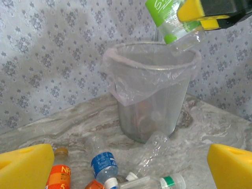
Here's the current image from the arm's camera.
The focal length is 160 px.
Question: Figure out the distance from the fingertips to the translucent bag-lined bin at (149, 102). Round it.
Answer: 33 centimeters.

